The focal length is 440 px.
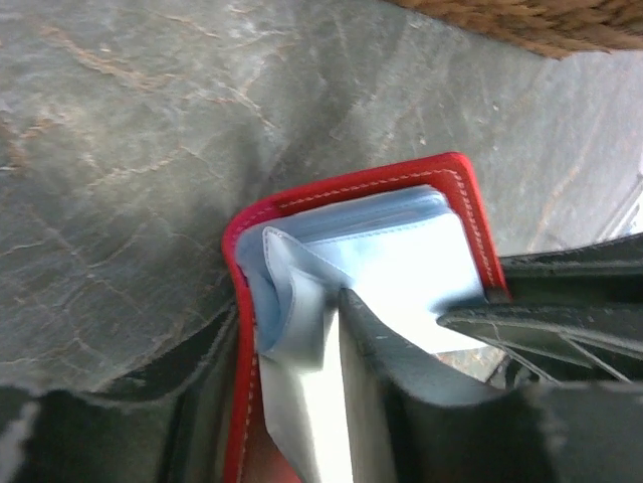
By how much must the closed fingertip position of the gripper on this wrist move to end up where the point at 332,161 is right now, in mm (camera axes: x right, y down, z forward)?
(13, -49, 15)

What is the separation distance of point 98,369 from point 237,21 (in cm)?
10.6

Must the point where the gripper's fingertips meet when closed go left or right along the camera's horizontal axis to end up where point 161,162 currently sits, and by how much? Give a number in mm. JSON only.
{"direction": "left", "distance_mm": 34}

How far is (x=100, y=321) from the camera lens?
116 millimetres

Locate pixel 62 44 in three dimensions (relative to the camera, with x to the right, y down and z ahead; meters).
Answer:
(-0.058, -0.044, 0.093)

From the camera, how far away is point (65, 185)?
101 mm

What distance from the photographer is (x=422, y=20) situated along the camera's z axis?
18.1 centimetres

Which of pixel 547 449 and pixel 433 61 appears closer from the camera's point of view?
pixel 547 449

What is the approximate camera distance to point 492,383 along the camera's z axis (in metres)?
0.36

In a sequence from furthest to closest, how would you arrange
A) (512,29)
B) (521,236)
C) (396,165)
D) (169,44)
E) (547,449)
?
(521,236), (512,29), (396,165), (169,44), (547,449)

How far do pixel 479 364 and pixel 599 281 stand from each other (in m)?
0.21

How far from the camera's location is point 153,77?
0.359 feet

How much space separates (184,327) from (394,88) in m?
0.12

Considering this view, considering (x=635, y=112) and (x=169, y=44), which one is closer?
(x=169, y=44)

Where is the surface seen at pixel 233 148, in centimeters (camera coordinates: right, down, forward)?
(-2.7, -2.8, 13.2)

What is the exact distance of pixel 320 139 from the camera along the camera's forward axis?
157 mm

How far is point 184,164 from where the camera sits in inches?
4.79

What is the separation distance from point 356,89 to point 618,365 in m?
0.13

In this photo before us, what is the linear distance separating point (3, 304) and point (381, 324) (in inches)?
3.54

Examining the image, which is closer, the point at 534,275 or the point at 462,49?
the point at 534,275

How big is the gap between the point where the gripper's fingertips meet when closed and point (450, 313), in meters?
0.05

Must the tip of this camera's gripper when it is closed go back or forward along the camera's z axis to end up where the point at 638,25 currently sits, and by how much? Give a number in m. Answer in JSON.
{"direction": "forward", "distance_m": 0.025}

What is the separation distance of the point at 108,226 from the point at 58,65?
3.9 centimetres

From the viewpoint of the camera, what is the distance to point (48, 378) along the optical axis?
0.11m

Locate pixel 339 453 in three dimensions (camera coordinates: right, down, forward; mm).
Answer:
(5, 67, 138)

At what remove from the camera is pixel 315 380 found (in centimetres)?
13.1

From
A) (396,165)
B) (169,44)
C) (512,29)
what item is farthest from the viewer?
(512,29)
